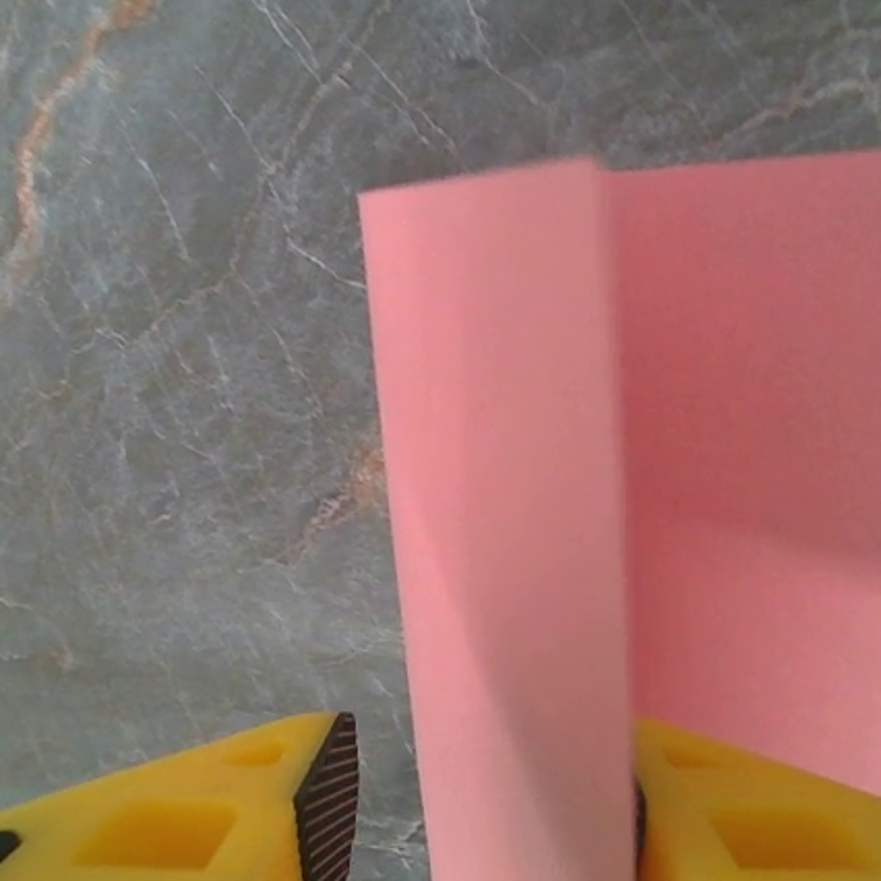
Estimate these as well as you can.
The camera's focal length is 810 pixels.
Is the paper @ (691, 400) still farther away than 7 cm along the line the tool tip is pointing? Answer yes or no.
no
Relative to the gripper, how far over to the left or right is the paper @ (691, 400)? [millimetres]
29 mm right
